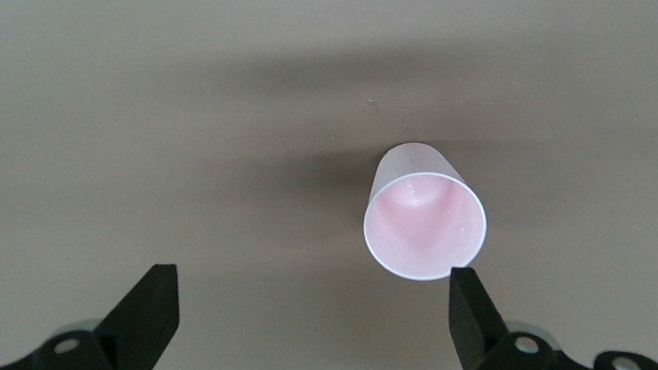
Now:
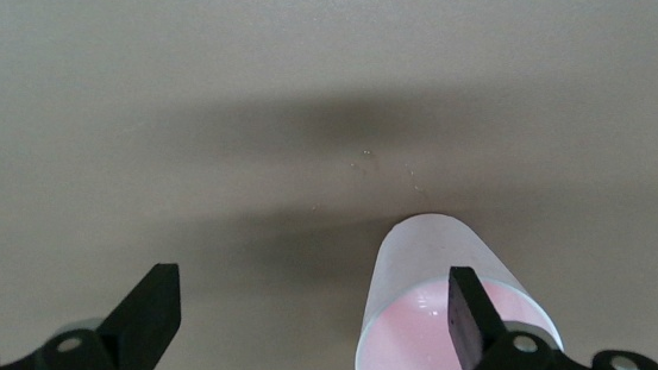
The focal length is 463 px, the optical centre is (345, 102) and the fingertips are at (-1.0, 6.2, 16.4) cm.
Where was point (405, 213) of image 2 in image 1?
[395, 142]
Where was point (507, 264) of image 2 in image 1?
[467, 177]
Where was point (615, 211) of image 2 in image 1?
[549, 138]
